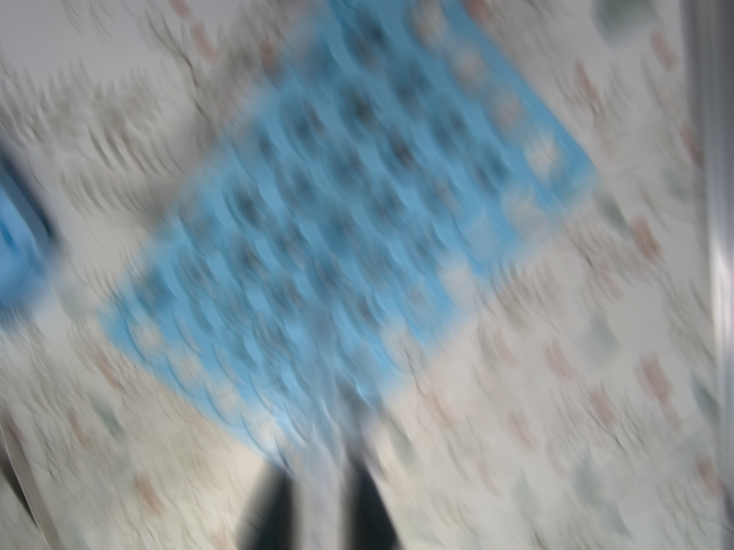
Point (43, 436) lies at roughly 8.8 inches from the camera.
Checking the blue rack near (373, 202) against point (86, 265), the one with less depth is the blue rack near (373, 202).
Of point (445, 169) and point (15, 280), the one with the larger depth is point (15, 280).
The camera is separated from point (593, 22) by 8.3 inches.
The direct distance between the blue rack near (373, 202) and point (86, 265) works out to 7.2 inches.
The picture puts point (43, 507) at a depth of 9.3 inches.
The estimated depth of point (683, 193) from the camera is 9.4 inches.
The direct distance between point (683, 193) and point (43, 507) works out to 18.9 inches.
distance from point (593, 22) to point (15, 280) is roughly 14.2 inches
